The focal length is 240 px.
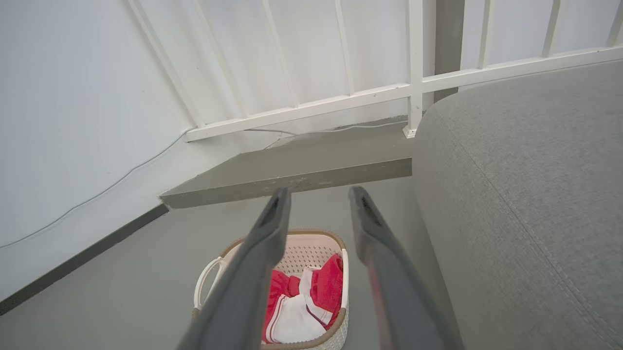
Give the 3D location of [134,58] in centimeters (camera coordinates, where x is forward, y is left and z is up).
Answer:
(74.6, 57.4, 37.2)

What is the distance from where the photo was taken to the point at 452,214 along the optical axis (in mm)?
335

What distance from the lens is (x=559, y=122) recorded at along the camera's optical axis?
0.929 ft

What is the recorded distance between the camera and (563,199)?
0.216 m

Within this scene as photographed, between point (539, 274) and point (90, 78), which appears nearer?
point (539, 274)

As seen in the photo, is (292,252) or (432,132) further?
(292,252)

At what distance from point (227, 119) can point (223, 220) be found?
0.428m

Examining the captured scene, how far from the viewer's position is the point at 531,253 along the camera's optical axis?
0.213 metres

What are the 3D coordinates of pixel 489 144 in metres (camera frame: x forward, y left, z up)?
(0.319, -0.239, 0.040)

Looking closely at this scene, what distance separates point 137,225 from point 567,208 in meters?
1.170

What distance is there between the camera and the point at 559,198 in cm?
22.0

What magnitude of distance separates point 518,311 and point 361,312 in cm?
32.6

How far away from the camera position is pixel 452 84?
739mm

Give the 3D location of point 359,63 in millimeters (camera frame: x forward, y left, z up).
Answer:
(954, -190, 441)

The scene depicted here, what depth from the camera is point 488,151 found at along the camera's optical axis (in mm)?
312

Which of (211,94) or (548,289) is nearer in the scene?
(548,289)

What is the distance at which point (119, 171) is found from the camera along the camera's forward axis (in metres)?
0.826

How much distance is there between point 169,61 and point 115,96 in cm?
20.7

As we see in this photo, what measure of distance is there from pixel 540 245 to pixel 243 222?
74.2cm

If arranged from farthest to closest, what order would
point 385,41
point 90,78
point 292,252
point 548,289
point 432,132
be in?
1. point 385,41
2. point 90,78
3. point 292,252
4. point 432,132
5. point 548,289

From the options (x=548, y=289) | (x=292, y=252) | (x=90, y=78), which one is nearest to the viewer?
(x=548, y=289)

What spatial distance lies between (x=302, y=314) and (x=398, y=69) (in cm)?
92.2

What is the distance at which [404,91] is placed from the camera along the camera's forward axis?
763 mm
